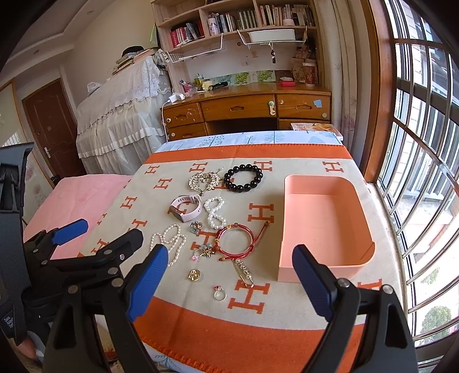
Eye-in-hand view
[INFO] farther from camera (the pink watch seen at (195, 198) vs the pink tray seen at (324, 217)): pink watch
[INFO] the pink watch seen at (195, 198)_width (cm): 6.5
